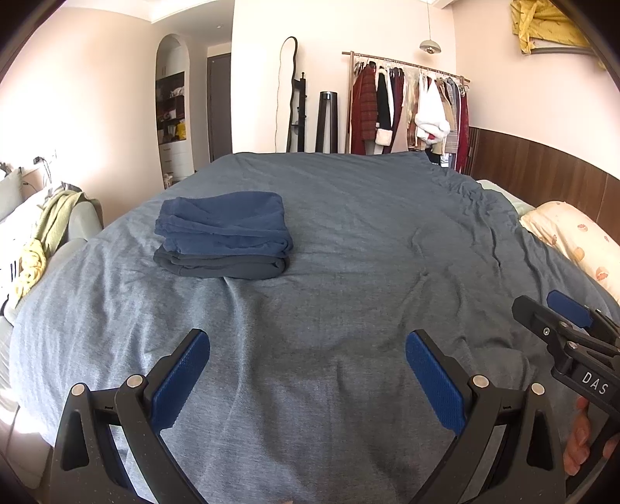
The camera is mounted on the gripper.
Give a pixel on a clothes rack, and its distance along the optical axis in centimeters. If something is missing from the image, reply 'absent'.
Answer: (407,113), 136 cm
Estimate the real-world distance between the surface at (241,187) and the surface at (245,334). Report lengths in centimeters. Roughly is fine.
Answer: Around 75 cm.
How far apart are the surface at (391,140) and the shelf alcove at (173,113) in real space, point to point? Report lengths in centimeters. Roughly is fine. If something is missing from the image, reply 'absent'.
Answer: Around 342 cm.
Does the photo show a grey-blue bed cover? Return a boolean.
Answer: True
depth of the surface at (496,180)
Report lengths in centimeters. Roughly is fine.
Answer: Around 118 cm.
